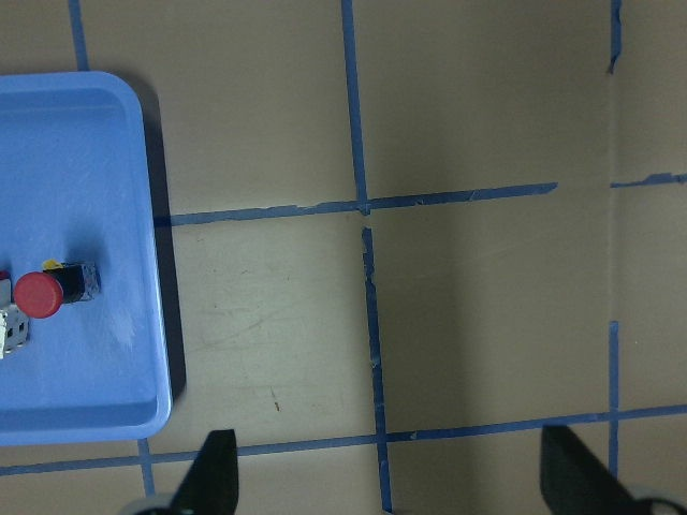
Range to the spot at pixel (616, 180)?
roughly 47.4 centimetres
Need depth of the spot at pixel (204, 407) from the camera.
roughly 50.0 centimetres
What's the spatial distance between the spot at pixel (55, 476) and the spot at pixel (438, 102)?
roughly 53.3 centimetres
So how far away from us is the spot at pixel (571, 230) in this picture?
roughly 48.1 centimetres
If I drew a straight line from the spot at pixel (388, 366) to the spot at pixel (571, 230), how long would it be?
roughly 22.3 centimetres
The spot at pixel (438, 102): more than 80 centimetres from the lens or not?
no
What's the depth of the spot at pixel (55, 476) in this frame?
roughly 50.8 centimetres
Depth reading at the spot at pixel (644, 127)?
roughly 46.6 centimetres
